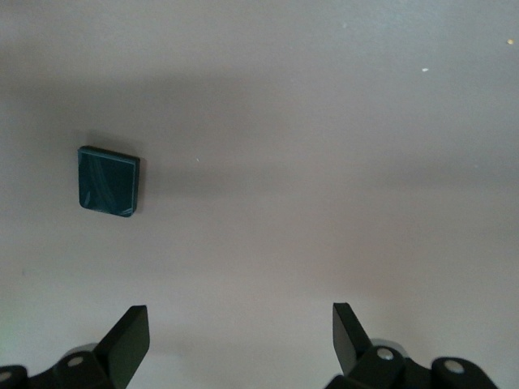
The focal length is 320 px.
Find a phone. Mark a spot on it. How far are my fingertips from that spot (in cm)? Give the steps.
Where the fingertips would meet: pixel (240, 310), depth ~ 16.4 cm
Phone: pixel (109, 181), depth ~ 39.4 cm
Ahead = object depth - fingertip depth = 39.4 - 16.4 = 23.0 cm
Right of the fingertips ~ -18.0 cm
Down from the fingertips ~ -7.8 cm
Straight-line distance = sqrt(ahead**2 + right**2 + down**2) = sqrt(23.0**2 + (-18.0)**2 + (-7.8)**2) = 30.2 cm
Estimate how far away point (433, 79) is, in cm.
33.7
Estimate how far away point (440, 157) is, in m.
0.374
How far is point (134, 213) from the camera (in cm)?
43.1
